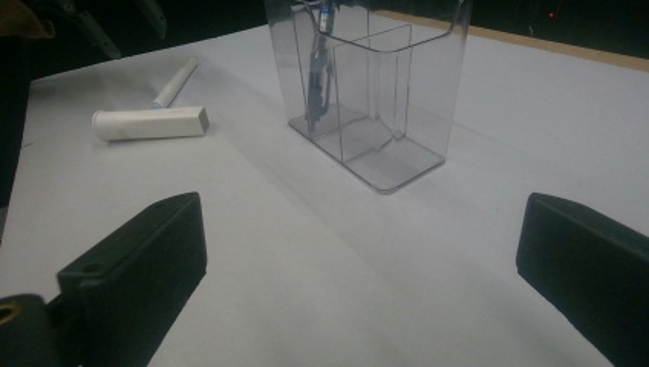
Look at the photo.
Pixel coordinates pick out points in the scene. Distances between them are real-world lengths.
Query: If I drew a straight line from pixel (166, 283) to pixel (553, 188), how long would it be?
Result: Approximately 0.213 m
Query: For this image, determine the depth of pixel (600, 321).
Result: Approximately 0.069 m
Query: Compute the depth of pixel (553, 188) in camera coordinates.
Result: Approximately 0.197 m
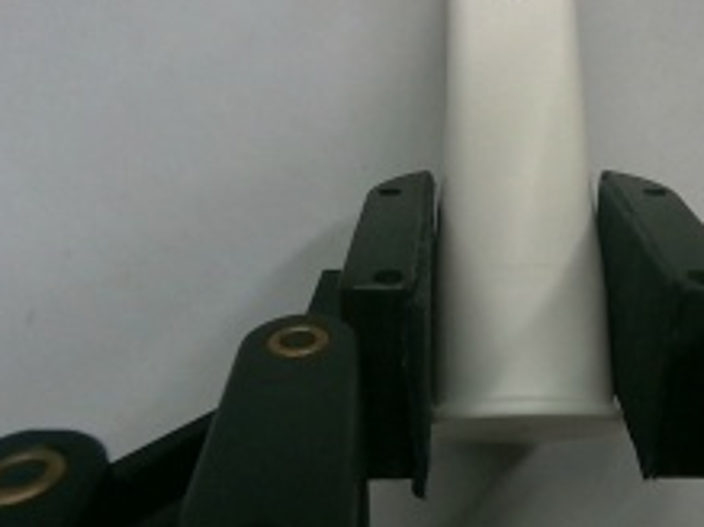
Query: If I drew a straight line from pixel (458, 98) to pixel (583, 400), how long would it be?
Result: Approximately 0.043 m
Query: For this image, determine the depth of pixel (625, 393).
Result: Approximately 0.076 m
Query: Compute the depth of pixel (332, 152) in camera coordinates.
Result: Approximately 0.124 m
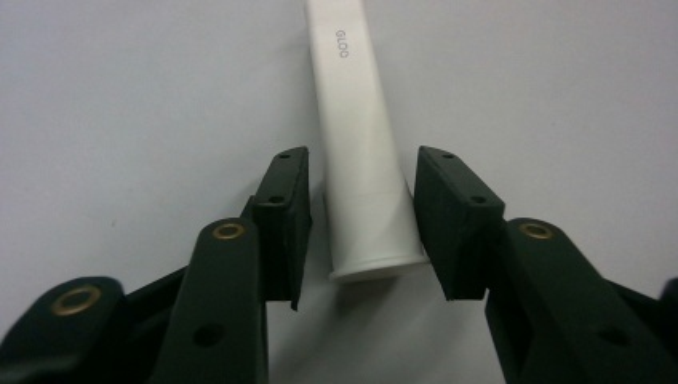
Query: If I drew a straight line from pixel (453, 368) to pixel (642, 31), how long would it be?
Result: Approximately 0.161 m
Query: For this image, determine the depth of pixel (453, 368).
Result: Approximately 0.097 m
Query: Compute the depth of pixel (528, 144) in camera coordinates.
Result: Approximately 0.124 m
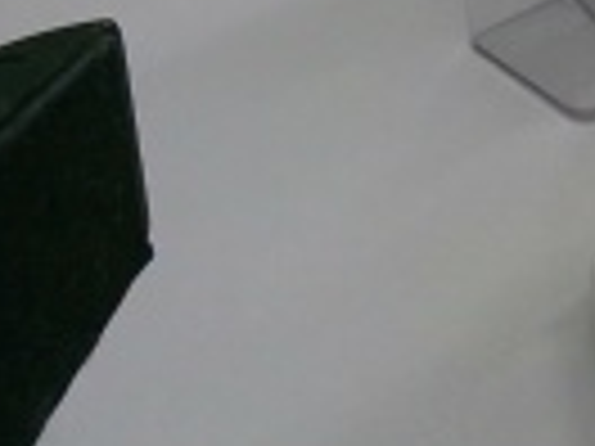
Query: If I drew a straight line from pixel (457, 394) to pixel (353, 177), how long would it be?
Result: Approximately 0.080 m
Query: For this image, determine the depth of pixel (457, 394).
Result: Approximately 0.221 m
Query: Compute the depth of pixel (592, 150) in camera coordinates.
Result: Approximately 0.270 m
